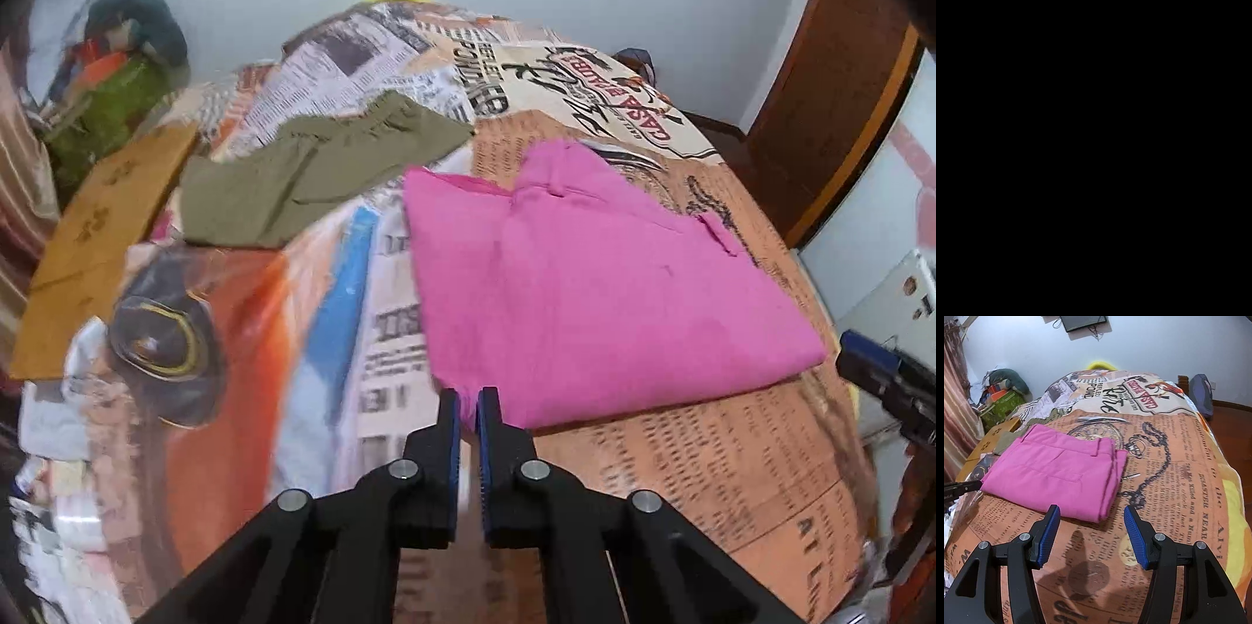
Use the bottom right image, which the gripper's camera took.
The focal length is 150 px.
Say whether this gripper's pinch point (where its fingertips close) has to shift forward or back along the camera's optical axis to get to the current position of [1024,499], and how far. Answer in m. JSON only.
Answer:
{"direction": "forward", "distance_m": 0.041}

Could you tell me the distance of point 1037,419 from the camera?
1.852 feet

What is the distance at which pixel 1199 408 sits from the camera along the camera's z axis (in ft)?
3.299

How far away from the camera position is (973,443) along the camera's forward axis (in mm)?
1235

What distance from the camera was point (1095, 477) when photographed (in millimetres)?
181

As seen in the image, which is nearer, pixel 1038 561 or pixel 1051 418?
pixel 1038 561

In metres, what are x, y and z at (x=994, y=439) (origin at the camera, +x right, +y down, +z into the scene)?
(-0.614, -0.184, 0.695)

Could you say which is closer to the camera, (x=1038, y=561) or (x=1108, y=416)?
(x=1038, y=561)

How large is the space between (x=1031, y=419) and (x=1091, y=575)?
62.8 cm

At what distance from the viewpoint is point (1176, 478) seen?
0.684 feet

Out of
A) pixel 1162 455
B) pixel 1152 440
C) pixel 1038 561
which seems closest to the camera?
pixel 1038 561

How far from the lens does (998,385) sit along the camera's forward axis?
1209mm

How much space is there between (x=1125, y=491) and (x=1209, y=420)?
1.404 metres

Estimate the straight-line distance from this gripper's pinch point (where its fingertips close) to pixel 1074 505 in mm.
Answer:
33

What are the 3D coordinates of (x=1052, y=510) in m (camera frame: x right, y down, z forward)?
(-0.033, 0.030, 0.103)

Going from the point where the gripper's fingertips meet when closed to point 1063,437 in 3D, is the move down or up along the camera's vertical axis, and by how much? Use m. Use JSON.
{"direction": "up", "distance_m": 0.099}

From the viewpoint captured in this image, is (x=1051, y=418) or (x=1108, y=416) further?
(x=1051, y=418)

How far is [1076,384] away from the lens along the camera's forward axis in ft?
2.002

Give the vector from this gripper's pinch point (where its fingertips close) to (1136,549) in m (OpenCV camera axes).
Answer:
(0.030, 0.010, -0.049)

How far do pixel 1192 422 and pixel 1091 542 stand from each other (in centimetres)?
34.3

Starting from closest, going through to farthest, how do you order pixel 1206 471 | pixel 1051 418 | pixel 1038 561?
pixel 1038 561 < pixel 1206 471 < pixel 1051 418

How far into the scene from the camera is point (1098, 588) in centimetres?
9.9

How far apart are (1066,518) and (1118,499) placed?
0.248 ft

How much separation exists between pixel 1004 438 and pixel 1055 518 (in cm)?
59.0

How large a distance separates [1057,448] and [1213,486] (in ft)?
0.883

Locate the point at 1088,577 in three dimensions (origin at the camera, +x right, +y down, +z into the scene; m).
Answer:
(-0.007, 0.097, 0.107)

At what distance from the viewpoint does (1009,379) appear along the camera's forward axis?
121.5 cm
